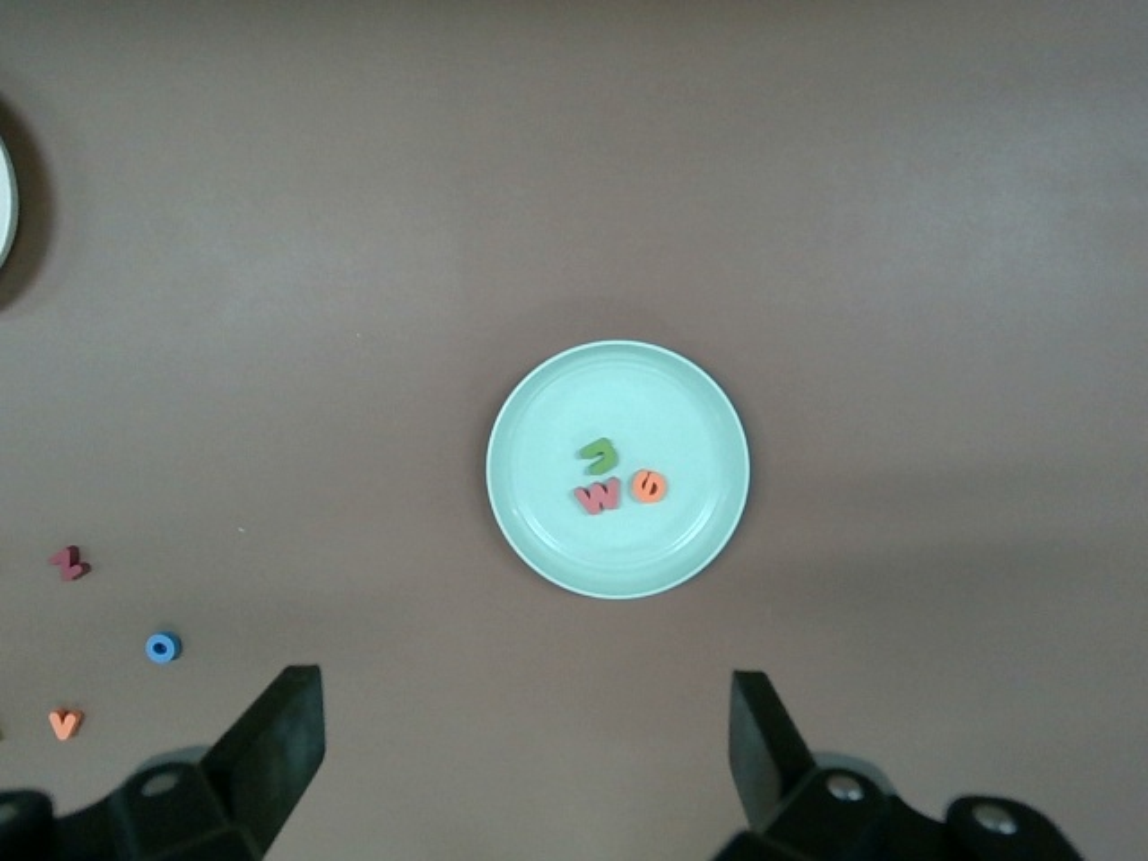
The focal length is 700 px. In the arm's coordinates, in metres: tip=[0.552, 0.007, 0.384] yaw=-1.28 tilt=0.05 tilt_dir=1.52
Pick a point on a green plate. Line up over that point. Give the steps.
Green plate: pixel (539, 528)
Spot straight below the gripper: (582, 461)
Offset right in the picture: about -0.034 m
Offset up in the picture: about -0.052 m
Picture right, in the arm's axes = (cos(yaw), sin(yaw)) = (cos(-1.28), sin(-1.28)) = (0.287, -0.958)
Picture up, in the arm's axes = (-sin(yaw), cos(yaw)) = (0.958, 0.287)
Move = offset right * picture right + offset up * picture up = -0.034 * (0.287, -0.958) + (-0.052) * (0.958, 0.287) = (-0.060, 0.018) m
New position = tip + move = (0.552, 0.007) + (-0.060, 0.018) = (0.492, 0.025) m
Distance to move = sqrt((-0.060)^2 + 0.018^2) = 0.063 m
Lined up before moving (within 0.02 m)? 0.063 >= 0.02, so no
